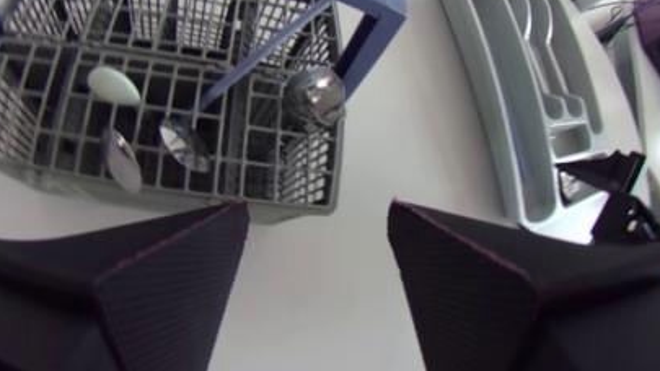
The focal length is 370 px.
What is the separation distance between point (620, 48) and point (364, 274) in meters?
1.24

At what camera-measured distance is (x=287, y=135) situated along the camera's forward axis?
19.4cm

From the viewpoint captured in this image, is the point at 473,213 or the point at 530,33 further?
the point at 530,33

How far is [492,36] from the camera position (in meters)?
0.44

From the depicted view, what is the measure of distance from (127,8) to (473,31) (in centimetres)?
36.5

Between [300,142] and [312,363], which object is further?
[312,363]

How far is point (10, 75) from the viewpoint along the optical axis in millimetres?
142

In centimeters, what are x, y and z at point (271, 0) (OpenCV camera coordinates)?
(-3.8, -11.9, 21.6)

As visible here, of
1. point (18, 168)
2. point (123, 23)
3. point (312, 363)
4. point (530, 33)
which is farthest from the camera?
point (530, 33)

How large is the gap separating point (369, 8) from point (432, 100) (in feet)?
0.95

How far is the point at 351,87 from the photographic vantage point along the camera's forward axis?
190mm

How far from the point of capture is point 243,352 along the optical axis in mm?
275

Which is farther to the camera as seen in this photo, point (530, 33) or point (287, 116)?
point (530, 33)

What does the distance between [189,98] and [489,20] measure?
1.424 ft

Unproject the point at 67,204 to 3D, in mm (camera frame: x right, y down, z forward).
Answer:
(-207, 25, 241)

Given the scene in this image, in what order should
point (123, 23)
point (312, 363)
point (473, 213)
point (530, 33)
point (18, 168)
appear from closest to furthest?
point (18, 168), point (123, 23), point (312, 363), point (473, 213), point (530, 33)

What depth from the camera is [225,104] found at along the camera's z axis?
18.4cm

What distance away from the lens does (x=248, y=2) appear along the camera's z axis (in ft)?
0.66

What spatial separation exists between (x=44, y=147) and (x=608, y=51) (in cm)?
153.9

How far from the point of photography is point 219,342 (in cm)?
26.9

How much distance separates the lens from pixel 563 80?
51.8cm

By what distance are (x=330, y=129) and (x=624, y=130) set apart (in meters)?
0.76

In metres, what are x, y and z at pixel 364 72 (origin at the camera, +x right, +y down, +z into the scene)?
(0.017, -0.056, 0.176)
